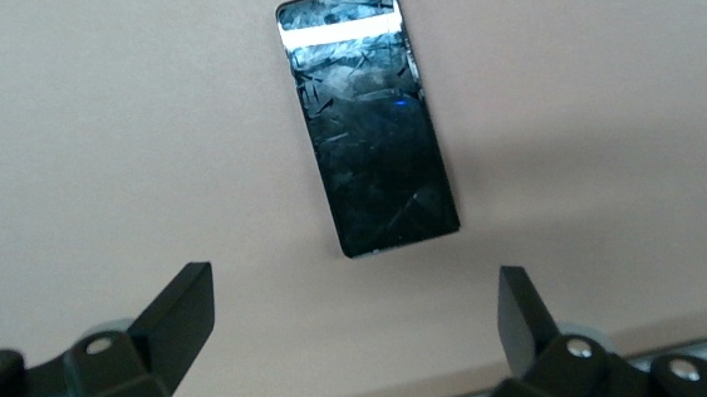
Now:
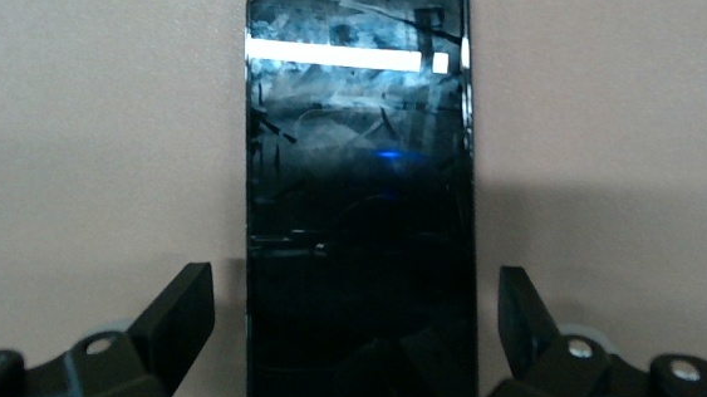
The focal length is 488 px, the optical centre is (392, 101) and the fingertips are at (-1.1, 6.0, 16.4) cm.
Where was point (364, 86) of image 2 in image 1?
[350, 45]
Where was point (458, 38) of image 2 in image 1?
[392, 5]
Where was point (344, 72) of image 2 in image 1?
[337, 42]
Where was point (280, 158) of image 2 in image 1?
[317, 92]
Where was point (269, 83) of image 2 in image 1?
[300, 55]
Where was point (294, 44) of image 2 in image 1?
[307, 29]
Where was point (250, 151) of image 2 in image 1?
[300, 94]
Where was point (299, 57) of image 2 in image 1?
[312, 42]
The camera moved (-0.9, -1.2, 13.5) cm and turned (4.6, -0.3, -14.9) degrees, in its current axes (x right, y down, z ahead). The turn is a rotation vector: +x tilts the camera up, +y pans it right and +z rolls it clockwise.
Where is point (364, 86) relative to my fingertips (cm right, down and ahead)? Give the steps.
In image 1: (350, 45)
Lens distortion: small, but the parallax is too slight for a reliable depth
Estimated depth ≈ 15.3 cm
Right of the camera = (x − centre x) × depth ÷ focal length = (364 − 392) × 15.3 ÷ 488 = -0.9 cm
Down from the camera = (y − centre y) × depth ÷ focal length = (86 − 101) × 15.3 ÷ 488 = -0.5 cm
Offset = (right, down, depth) − fingertips = (-0.9, -0.5, 15.3) − (-1.1, 6.0, 16.4) = (0.2, -6.5, -1.1) cm
Between the fingers? no
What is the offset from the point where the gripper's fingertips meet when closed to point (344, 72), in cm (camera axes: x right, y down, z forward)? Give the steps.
In image 1: (337, 42)
Lens distortion: small
Corrected for the turn = (337, 42) rotated by (-4.6, 0.3, 14.9) degrees = (352, 69)
Parallax in x = 352 − 344 = 8 px, too small to triangulate
Estimated depth ≈ 15.4 cm
Right of the camera = (x − centre x) × depth ÷ focal length = (344 − 392) × 15.4 ÷ 488 = -1.5 cm
Down from the camera = (y − centre y) × depth ÷ focal length = (72 − 101) × 15.4 ÷ 488 = -0.9 cm
Offset = (right, down, depth) − fingertips = (-1.5, -0.9, 15.4) − (-1.1, 6.0, 16.4) = (-0.4, -6.9, -1.0) cm
Between the fingers? no
